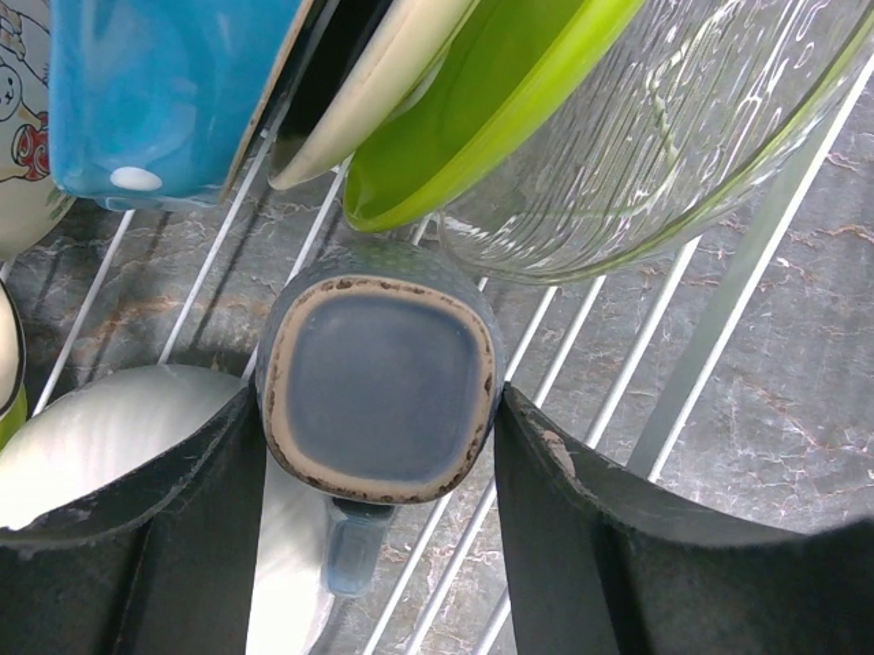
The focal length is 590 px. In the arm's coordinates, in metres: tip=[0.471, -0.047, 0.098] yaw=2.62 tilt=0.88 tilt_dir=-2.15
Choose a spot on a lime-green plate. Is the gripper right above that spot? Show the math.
Lime-green plate: at (531, 44)
Where the gripper would land: (383, 403)
Offset right in the picture: about 0.023 m
Offset up in the picture: about 0.066 m
Picture right, in the arm's axes = (cos(yaw), sin(yaw)) = (cos(2.62), sin(2.62)) = (-0.867, 0.498)
Picture up, in the arm's axes = (-sin(yaw), cos(yaw)) = (-0.498, -0.867)
Move = offset right * picture right + offset up * picture up = 0.023 * (-0.867, 0.498) + 0.066 * (-0.498, -0.867) = (-0.053, -0.046) m
New position = tip + move = (0.471, -0.047) + (-0.053, -0.046) = (0.418, -0.093) m
Length of the move = sqrt((-0.053)^2 + (-0.046)^2) = 0.070 m
Lined up (within 0.02 m)? 0.070 >= 0.02, so no
